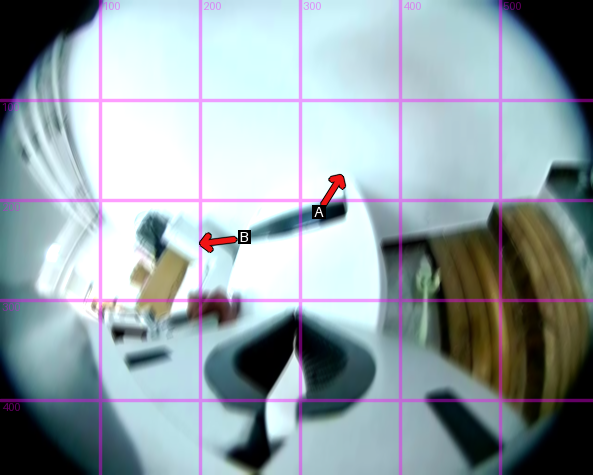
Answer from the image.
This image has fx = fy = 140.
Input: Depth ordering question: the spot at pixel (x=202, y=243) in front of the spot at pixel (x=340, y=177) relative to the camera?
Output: no
